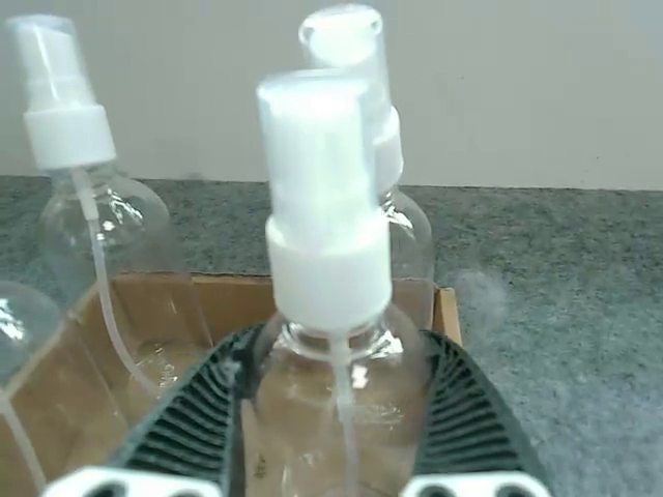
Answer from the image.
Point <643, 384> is 0 mm above the tabletop.
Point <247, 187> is 0 mm above the tabletop.
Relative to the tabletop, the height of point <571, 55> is 87 mm.
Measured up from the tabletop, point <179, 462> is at 91 mm.
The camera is 167 mm above the tabletop.
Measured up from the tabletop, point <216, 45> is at 96 mm.
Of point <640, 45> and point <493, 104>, point <493, 104> is lower.
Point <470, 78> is 74 mm above the tabletop.
